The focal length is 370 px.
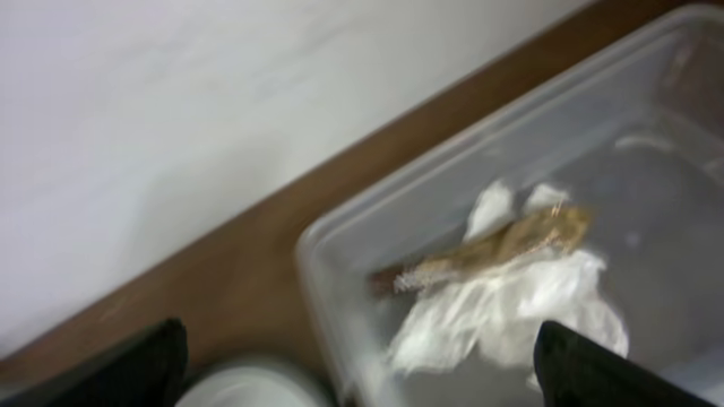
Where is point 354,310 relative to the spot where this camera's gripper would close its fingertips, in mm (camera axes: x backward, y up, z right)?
(-175, -44, -3)

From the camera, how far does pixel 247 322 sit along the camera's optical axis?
0.37m

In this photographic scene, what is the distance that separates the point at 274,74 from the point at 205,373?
11.01 inches

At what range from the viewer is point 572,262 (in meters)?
0.27

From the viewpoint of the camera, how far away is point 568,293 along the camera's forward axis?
258mm

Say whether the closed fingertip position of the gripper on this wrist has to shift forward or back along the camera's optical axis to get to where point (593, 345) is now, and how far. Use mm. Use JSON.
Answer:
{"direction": "back", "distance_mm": 19}

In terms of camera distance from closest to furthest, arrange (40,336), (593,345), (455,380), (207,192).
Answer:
(593,345)
(455,380)
(207,192)
(40,336)

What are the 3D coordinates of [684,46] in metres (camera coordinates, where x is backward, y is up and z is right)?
(-0.274, 0.117, 0.245)

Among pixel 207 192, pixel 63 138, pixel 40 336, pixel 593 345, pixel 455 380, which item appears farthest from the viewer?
pixel 40 336

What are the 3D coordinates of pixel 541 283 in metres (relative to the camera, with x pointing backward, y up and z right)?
(-0.262, -0.058, 0.131)

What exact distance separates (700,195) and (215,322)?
17.28 inches

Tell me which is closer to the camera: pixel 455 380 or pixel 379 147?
pixel 455 380

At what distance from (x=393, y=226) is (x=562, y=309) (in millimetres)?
140

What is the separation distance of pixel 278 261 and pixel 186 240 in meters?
0.14

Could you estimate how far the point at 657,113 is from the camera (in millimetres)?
311

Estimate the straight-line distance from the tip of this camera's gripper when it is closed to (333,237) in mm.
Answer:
173

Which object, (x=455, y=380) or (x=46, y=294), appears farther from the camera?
(x=46, y=294)

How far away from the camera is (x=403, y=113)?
42.5 centimetres

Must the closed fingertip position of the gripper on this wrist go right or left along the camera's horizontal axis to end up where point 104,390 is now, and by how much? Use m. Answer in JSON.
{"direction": "left", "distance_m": 0.046}

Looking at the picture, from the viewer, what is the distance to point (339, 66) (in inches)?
13.81

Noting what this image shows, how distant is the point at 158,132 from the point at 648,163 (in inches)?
16.48

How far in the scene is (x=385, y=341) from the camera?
0.29m

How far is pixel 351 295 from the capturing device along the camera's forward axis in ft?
0.92

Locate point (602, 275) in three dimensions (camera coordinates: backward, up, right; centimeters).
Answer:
(-27.1, -5.4, 18.1)

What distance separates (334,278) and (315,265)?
2.5 cm

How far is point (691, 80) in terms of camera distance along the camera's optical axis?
0.29 m

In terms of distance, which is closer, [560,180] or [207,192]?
[560,180]
